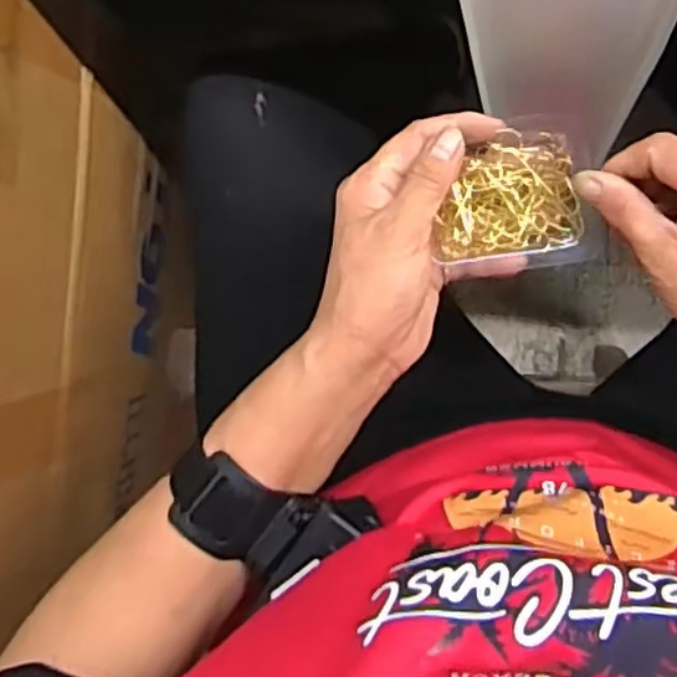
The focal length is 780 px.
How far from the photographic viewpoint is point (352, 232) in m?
0.36

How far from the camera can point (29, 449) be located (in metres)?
0.55

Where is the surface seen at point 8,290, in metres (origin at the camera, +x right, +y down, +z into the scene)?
(-0.174, -0.035, 0.493)

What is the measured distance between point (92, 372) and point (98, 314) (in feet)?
0.13

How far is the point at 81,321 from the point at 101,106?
0.14m

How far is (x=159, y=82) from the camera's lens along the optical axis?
2.026 feet

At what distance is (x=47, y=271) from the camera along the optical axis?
0.53m

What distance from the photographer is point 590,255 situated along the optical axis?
1.187ft

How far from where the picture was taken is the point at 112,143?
0.58 metres

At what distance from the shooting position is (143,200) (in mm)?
652

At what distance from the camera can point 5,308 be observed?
1.627 feet

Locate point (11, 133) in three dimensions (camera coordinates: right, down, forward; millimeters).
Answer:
(-171, -118, 468)

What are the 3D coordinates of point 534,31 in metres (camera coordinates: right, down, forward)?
(0.100, -0.159, 0.373)

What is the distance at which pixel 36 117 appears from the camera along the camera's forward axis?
0.49 metres
